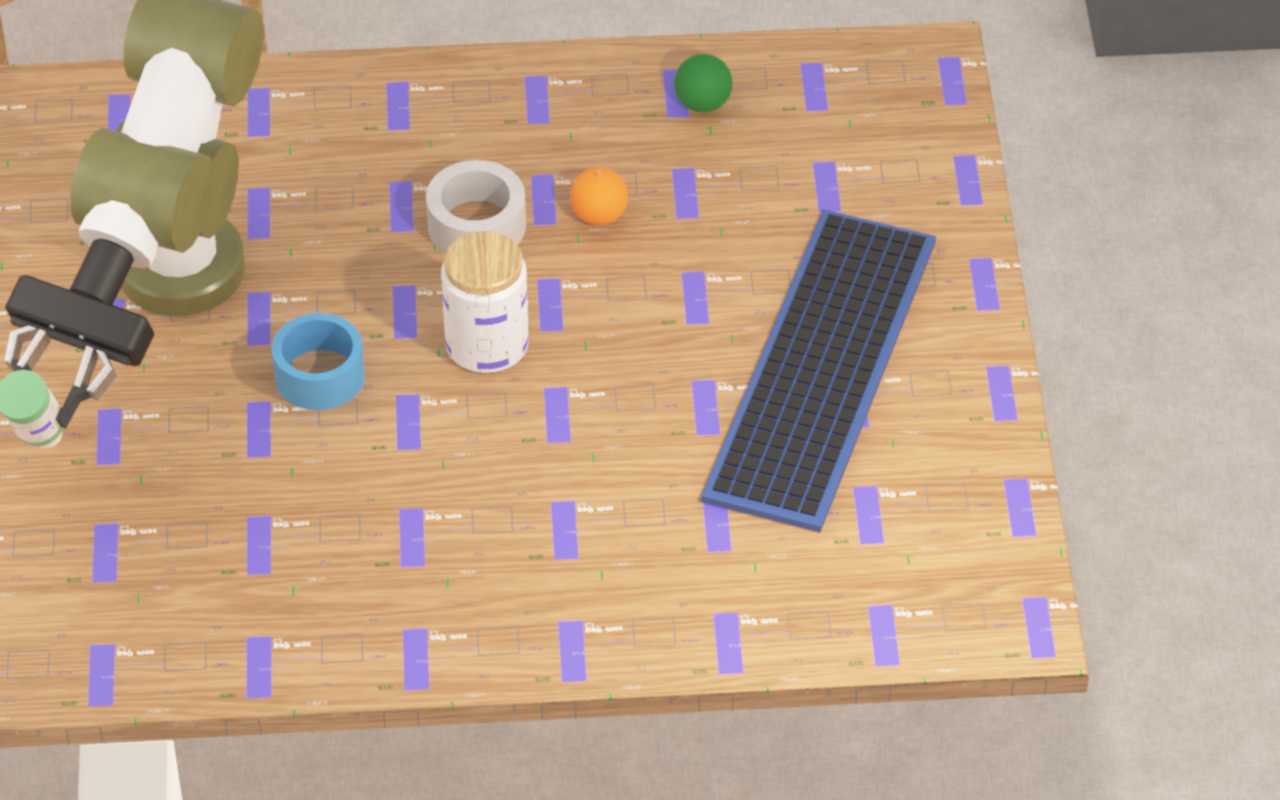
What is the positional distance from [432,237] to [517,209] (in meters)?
0.103

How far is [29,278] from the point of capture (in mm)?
4192

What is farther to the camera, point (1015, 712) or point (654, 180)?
point (1015, 712)

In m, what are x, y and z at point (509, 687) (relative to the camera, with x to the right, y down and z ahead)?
(-0.131, 0.288, 4.096)

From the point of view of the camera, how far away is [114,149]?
4.210 meters

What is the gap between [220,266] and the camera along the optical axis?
4427 millimetres

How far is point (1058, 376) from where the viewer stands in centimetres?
548.6

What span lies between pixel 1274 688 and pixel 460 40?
1.580m

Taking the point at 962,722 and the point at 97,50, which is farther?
the point at 97,50

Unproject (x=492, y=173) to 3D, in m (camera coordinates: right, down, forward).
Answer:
(-0.162, -0.249, 4.499)

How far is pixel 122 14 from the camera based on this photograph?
19.525ft

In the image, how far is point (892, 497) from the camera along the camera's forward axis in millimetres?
4256

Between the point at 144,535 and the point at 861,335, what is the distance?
79.4cm

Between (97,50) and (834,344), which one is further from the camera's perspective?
(97,50)

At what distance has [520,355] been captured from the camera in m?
4.372

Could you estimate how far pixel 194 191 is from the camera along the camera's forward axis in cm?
422.5

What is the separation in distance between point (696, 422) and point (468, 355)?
0.833ft

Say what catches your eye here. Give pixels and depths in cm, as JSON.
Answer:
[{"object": "ball", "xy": [703, 83], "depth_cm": 457.9}]
